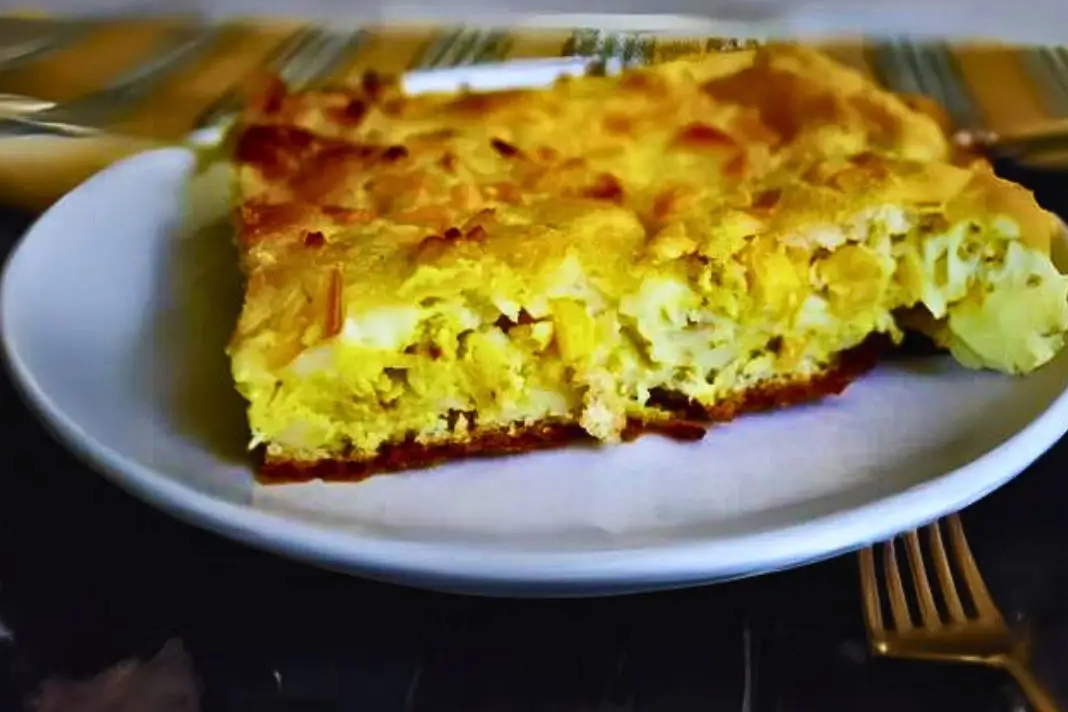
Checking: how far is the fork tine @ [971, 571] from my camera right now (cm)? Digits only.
29.0
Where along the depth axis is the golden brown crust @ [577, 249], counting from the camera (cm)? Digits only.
30.7
